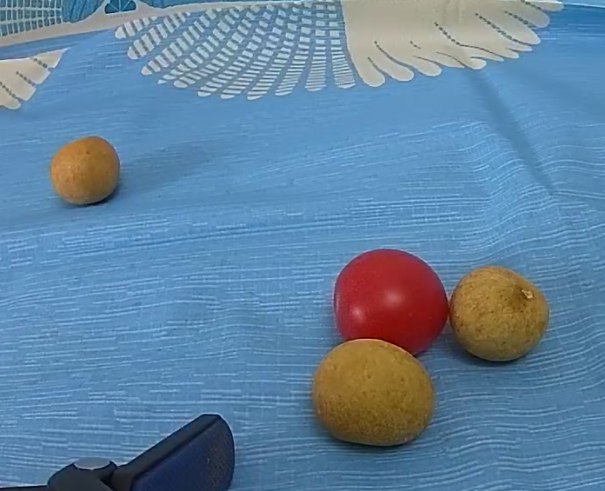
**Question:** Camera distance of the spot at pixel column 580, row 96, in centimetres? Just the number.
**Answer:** 27.2

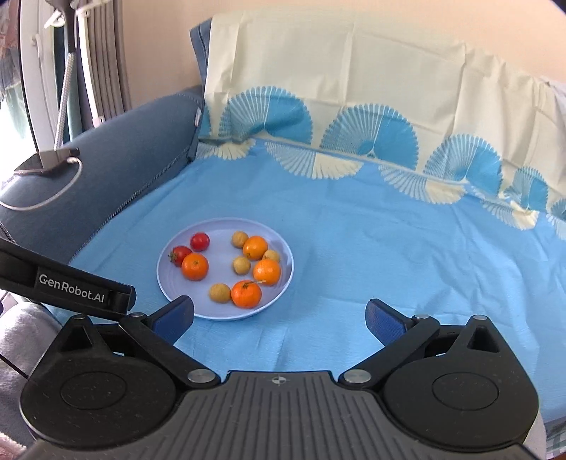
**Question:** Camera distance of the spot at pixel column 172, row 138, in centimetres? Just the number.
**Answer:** 57.3

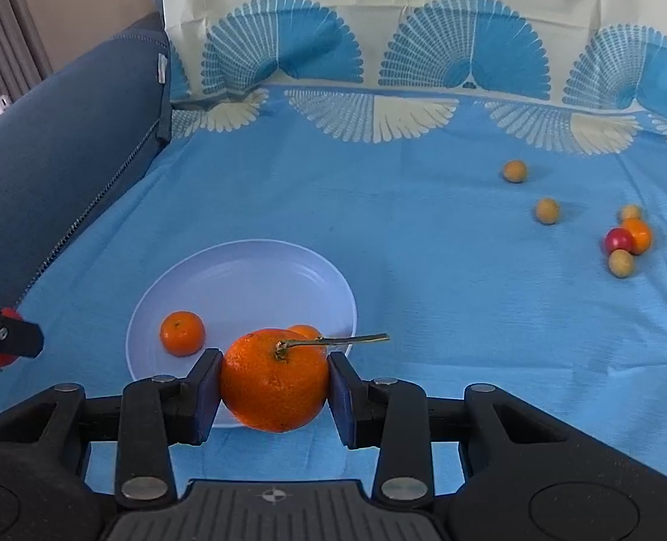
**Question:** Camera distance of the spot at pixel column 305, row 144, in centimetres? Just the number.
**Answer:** 57.1

